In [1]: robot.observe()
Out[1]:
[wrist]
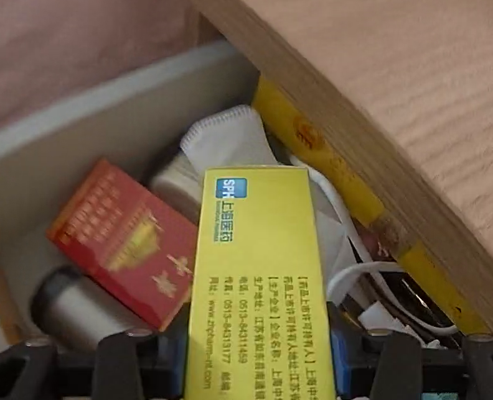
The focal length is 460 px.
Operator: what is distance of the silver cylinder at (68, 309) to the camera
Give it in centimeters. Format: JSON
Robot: {"result_cm": 18.9}
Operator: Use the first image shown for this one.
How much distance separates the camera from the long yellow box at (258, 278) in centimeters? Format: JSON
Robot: {"result_cm": 12.2}
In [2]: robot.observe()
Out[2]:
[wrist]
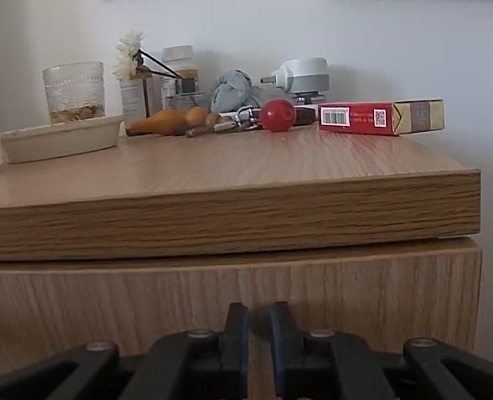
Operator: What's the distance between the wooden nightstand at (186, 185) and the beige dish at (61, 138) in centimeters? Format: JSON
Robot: {"result_cm": 25.2}
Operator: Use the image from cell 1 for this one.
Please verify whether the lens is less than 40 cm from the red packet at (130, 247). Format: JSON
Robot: {"result": true}
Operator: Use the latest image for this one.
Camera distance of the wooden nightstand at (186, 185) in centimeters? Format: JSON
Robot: {"result_cm": 17.7}
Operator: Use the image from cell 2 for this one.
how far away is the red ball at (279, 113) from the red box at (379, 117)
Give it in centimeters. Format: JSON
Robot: {"result_cm": 11.7}
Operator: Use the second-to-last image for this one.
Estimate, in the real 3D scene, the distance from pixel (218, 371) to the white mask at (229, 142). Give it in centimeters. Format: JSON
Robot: {"result_cm": 14.1}
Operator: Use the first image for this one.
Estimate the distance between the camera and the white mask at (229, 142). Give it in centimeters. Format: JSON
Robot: {"result_cm": 22.7}
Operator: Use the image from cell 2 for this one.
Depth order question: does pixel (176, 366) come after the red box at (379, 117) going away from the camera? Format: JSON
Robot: {"result": false}
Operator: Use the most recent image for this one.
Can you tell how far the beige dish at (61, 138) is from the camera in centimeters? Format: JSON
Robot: {"result_cm": 38.1}
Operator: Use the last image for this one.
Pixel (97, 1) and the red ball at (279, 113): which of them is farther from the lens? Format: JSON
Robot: {"result": "pixel (97, 1)"}
